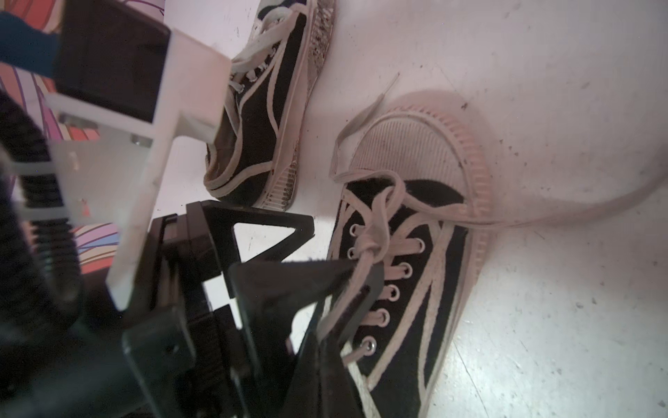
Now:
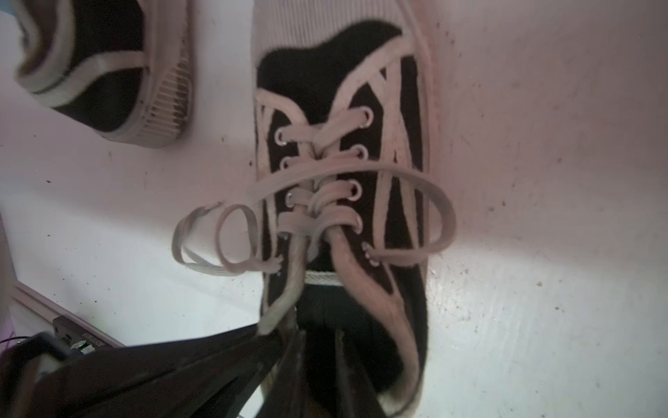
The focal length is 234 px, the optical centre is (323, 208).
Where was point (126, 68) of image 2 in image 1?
[262, 172]
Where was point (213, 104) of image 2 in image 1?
[310, 191]
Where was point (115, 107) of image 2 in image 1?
[249, 196]
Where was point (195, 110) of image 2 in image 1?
[296, 195]
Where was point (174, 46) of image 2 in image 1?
[290, 155]
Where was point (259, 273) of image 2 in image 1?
hidden
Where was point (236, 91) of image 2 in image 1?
[328, 183]
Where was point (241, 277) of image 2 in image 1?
hidden
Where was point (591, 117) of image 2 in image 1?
out of view
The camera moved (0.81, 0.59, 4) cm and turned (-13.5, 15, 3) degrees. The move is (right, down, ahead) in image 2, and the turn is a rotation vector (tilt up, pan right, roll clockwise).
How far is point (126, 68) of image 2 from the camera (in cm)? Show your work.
In image 1: (262, 172)
Lens distortion: small, but non-square pixels can throw off triangulation
Estimated depth ~ 14.7 cm
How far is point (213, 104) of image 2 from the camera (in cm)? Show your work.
In image 1: (310, 191)
Lens distortion: small, but non-square pixels can throw off triangulation
Estimated depth ~ 18.5 cm
